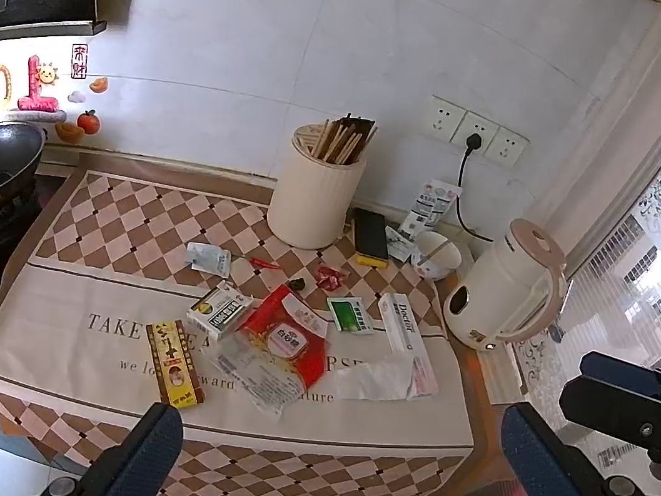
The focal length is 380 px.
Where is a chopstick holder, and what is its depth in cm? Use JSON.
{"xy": [316, 193], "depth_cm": 65.5}
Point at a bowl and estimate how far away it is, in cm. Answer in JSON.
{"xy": [437, 256], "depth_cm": 79.3}
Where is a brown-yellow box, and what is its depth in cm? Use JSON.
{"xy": [174, 365], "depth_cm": 49.3}
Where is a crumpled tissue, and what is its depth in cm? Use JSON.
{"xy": [382, 379], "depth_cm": 59.7}
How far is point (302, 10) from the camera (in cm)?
53.3
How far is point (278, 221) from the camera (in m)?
0.726
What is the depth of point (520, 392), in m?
0.682
